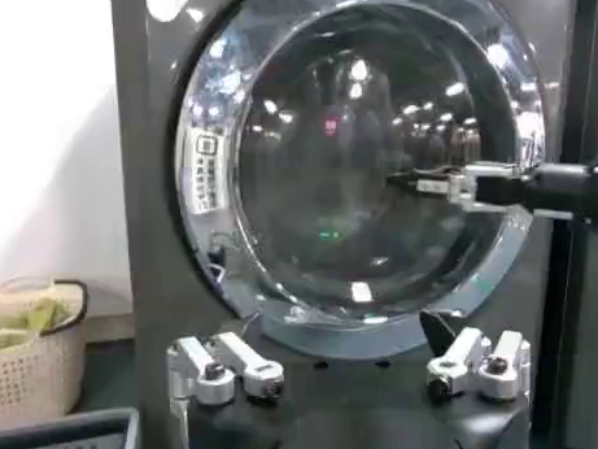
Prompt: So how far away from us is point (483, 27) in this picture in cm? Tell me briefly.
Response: The depth is 54.9 cm.

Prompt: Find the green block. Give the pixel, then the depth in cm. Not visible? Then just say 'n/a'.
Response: n/a

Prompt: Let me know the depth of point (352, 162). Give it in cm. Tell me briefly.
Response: Depth: 59.5 cm.

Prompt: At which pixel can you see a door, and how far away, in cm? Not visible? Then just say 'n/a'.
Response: (339, 149), 58.9 cm

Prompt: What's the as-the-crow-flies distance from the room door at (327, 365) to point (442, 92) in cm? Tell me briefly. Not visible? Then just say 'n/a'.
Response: n/a

